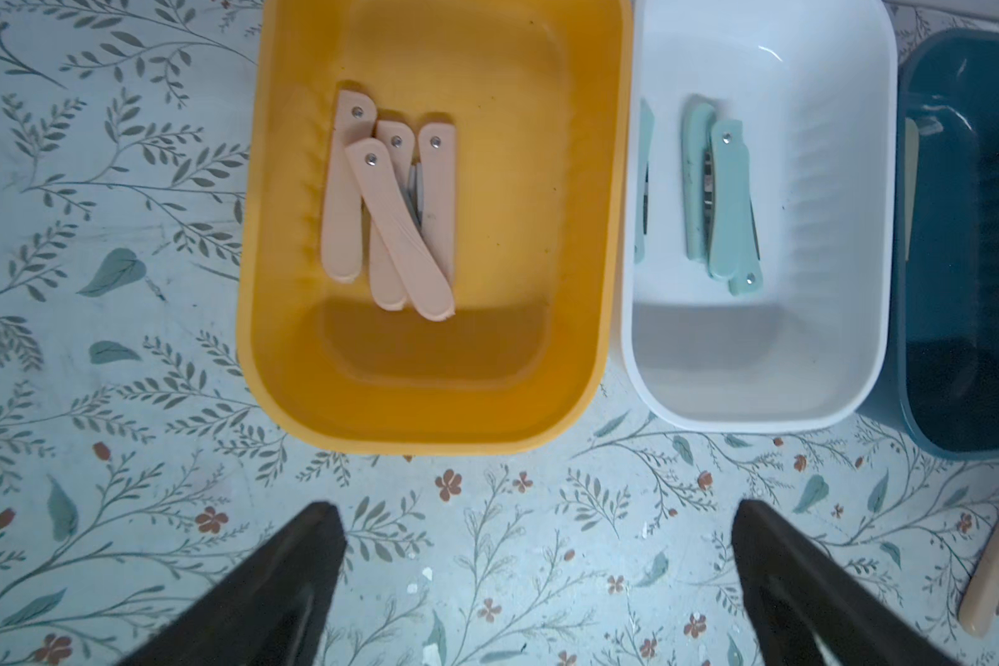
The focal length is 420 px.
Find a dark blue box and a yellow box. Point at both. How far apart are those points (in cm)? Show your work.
Dark blue box: at (993, 433), depth: about 27.9 cm
Yellow box: at (269, 205), depth: about 18.1 cm
Difference across the image: about 43.0 cm
Depth difference = 27.9 - 18.1 = 9.8 cm
Straight-line distance = sqrt(difference across the image^2 + depth difference^2) = sqrt(43.0^2 + 9.8^2) = 44.1 cm
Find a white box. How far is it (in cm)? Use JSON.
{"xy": [759, 419], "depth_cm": 23.5}
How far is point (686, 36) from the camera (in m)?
0.27
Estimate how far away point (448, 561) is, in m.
0.26
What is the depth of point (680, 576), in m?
0.28
